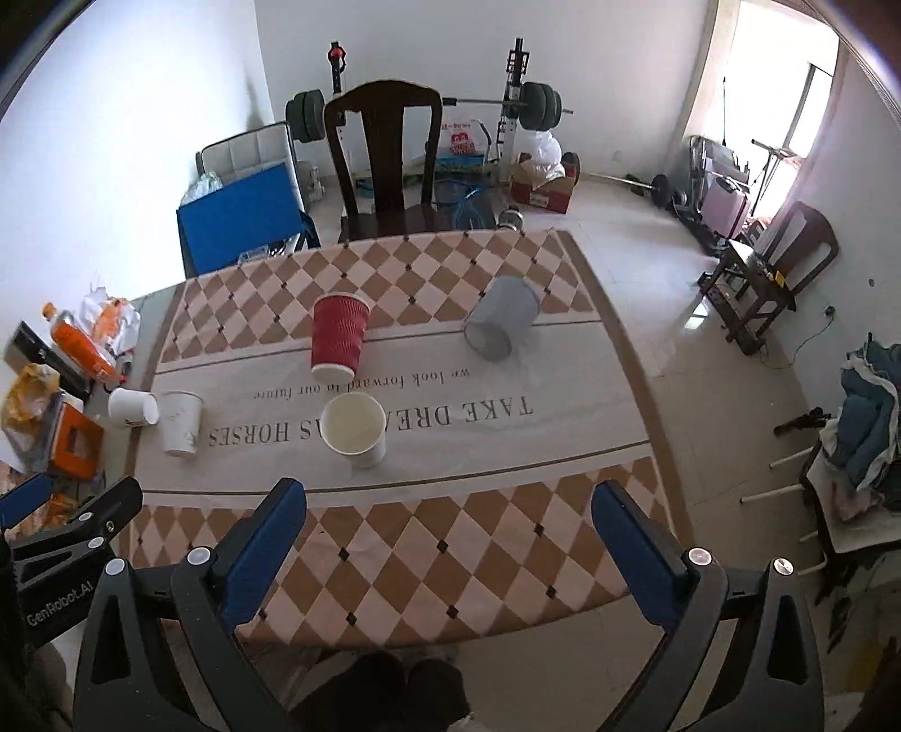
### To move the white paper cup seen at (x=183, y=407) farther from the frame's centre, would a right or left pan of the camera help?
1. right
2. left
1.

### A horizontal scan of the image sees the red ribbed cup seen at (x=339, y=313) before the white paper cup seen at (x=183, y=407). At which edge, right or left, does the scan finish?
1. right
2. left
2.

